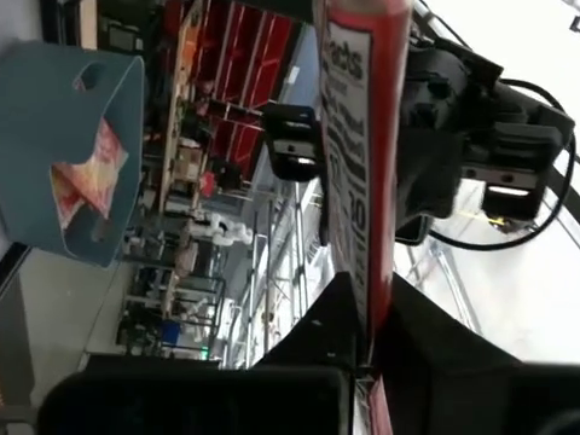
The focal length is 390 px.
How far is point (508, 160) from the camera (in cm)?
21.7
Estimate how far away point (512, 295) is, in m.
2.330
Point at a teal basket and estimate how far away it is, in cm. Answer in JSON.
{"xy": [34, 116], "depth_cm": 36.6}
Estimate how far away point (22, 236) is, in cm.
48.0
